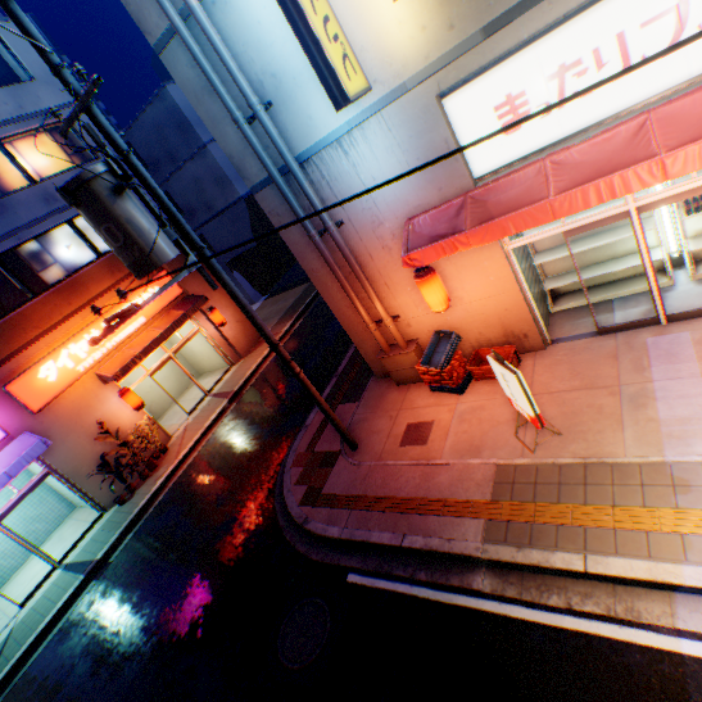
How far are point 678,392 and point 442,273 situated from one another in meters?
4.41

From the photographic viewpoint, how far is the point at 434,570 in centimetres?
650

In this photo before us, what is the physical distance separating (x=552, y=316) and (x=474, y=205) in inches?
156

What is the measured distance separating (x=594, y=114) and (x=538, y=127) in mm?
763

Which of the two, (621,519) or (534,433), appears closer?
(621,519)

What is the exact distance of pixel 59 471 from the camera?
13357 millimetres

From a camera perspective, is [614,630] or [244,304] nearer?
[614,630]

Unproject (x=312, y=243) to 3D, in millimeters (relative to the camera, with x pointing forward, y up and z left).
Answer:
(9281, 2461, 873)

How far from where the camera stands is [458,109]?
666cm

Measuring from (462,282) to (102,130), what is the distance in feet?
22.5

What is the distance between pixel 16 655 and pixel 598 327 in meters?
15.8

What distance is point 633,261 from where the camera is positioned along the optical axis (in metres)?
8.36

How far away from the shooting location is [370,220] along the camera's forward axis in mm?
8337

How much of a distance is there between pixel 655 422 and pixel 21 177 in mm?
19282

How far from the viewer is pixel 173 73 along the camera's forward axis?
312 inches

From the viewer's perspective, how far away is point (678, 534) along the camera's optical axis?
4992 mm

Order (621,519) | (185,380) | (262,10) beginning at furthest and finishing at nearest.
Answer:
(185,380) > (262,10) > (621,519)

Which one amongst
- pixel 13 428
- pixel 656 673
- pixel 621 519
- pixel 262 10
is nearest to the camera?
pixel 656 673

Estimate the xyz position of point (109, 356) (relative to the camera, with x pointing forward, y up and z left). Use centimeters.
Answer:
(1527, -17, 899)

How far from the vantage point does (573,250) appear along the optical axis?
8564mm

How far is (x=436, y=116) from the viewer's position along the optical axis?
6.64 m

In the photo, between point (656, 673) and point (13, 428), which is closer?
point (656, 673)

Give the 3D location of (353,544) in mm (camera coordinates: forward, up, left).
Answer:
(7712, -3592, -49)
